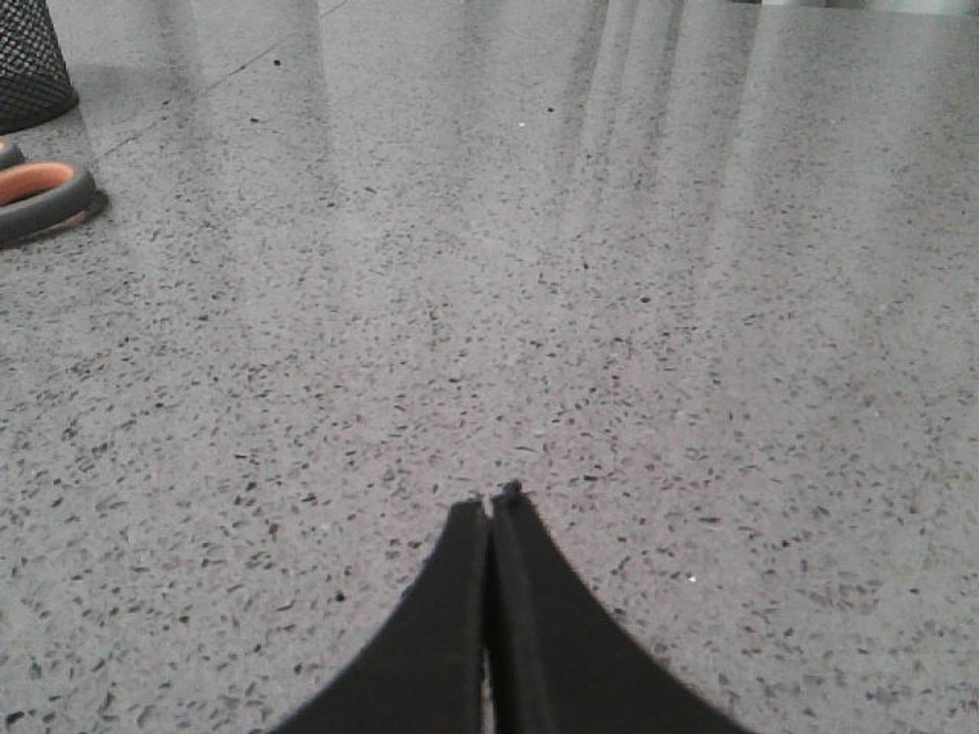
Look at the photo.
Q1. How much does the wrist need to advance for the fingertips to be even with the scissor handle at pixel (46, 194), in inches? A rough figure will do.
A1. 7

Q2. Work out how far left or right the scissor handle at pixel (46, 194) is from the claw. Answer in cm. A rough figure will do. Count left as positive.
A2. 16

